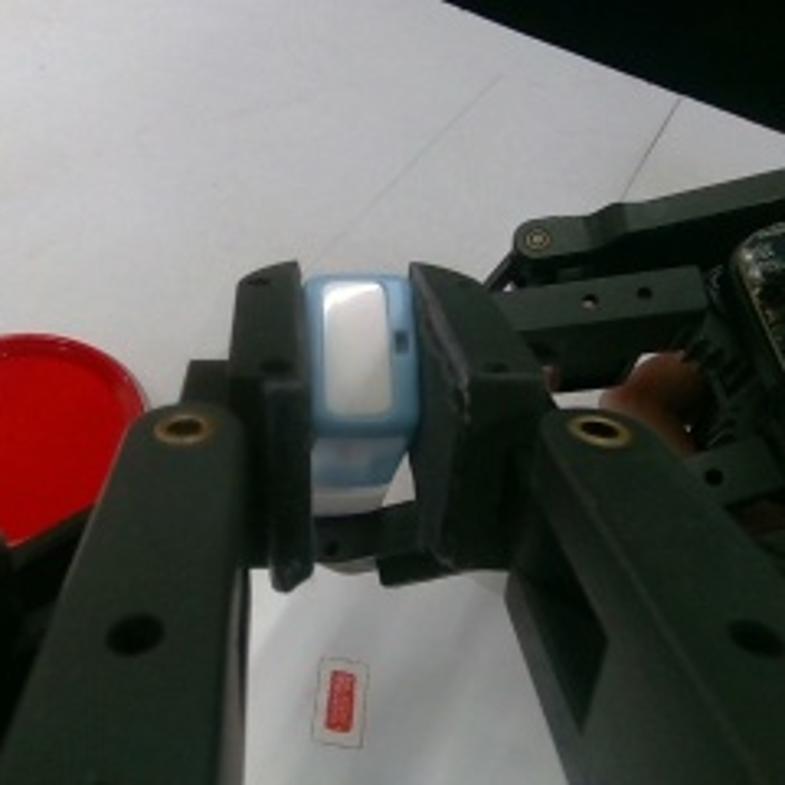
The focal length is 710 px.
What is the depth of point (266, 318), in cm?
9.9
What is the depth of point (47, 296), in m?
0.258
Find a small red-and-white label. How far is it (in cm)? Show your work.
Pixel: (341, 704)
Edge pixels: (337, 742), (344, 661)
Size in the image = √((344 - 337)² + (742 - 661)²) = 81 px
Actual size ≈ 2.0 cm
Depth = focal length × actual size / size in the image = 710 × 2.0 / 81 = 17.5 cm
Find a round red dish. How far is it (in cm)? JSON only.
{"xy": [1, 426], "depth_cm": 20.9}
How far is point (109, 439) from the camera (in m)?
0.211
